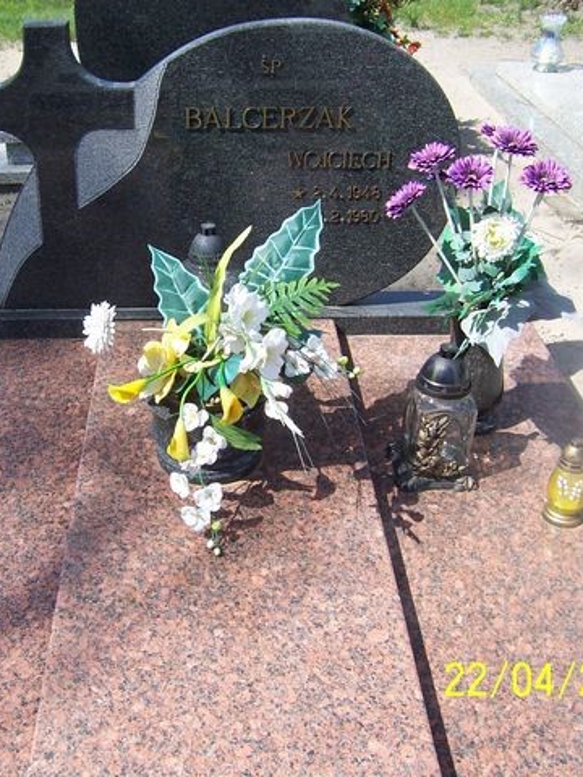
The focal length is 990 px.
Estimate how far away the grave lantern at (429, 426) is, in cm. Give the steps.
Edge pixels: (444, 343), (437, 489)
Physical span ≈ 26.4 cm
Span in pixels = √((444 − 437)² + (489 − 343)²) = 146 px
Depth = focal length × physical span ÷ span in pixels = 990 × 26.4 ÷ 146 = 179.0 cm
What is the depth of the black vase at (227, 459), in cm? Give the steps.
Edge pixels: (151, 429), (263, 429)
Physical span ≈ 21.8 cm
Span in pixels = 263 − 151 = 112 px
Depth = focal length × physical span ÷ span in pixels = 990 × 21.8 ÷ 112 = 192.7 cm
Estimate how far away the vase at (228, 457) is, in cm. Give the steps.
Edge pixels: (151, 429), (264, 429)
Physical span ≈ 21.9 cm
Span in pixels = 264 − 151 = 113 px
Depth = focal length × physical span ÷ span in pixels = 990 × 21.9 ÷ 113 = 191.9 cm
